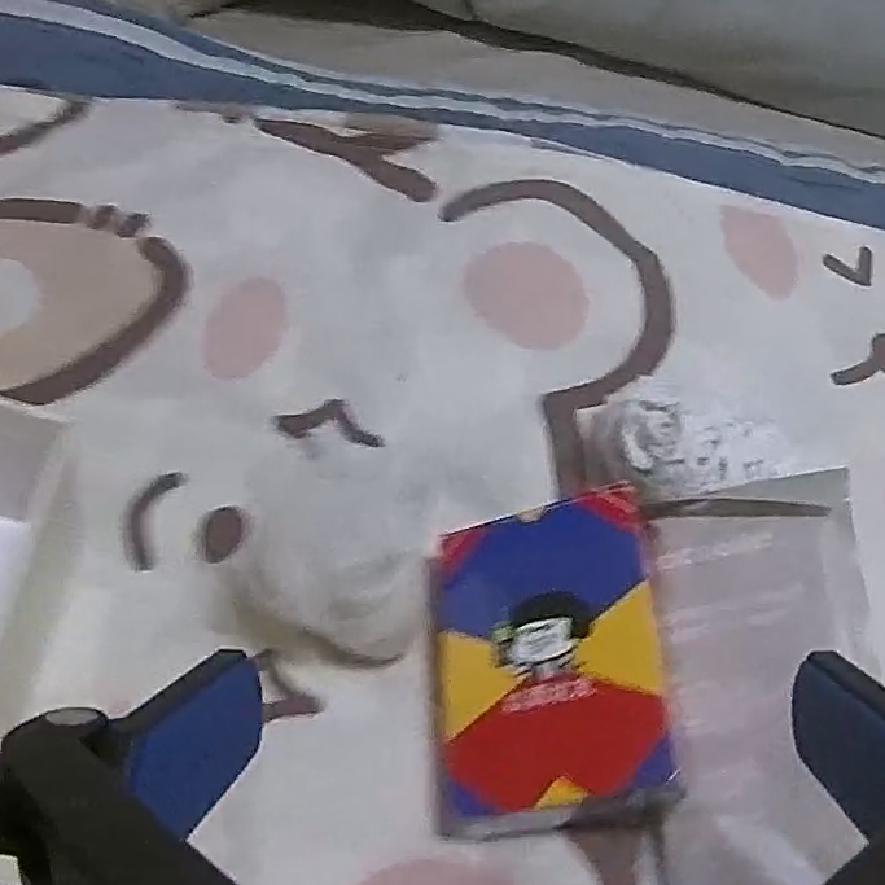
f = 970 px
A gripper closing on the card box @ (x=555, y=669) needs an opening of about 6 cm.
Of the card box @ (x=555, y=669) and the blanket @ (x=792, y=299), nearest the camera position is the card box.
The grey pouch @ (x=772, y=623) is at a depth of 26 cm.
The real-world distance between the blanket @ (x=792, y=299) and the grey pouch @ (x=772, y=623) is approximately 17 cm.
